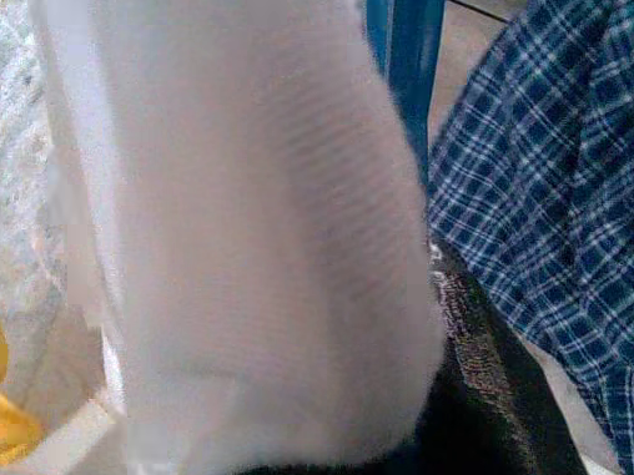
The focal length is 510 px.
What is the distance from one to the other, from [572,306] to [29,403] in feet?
2.24

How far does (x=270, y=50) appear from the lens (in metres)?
0.07

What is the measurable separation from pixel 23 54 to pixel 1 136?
18.3 centimetres

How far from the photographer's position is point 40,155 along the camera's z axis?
2.767 feet

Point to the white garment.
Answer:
[238, 220]

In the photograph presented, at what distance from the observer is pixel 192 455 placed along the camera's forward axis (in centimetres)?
6.5

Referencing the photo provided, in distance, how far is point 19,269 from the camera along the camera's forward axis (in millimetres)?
755

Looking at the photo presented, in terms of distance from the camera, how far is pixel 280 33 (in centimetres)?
6.8

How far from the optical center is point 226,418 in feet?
0.21

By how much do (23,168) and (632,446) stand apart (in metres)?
0.88

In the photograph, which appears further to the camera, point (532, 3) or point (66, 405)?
point (66, 405)

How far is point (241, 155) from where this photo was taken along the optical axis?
0.07 m

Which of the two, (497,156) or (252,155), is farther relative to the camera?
(497,156)

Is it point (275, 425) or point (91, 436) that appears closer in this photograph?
point (275, 425)

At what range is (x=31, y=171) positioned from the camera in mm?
828

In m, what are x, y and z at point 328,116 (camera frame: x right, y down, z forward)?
(0.002, -0.017, 0.070)

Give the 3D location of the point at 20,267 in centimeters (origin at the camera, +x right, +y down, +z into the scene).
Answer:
(-44.0, 4.5, 75.7)
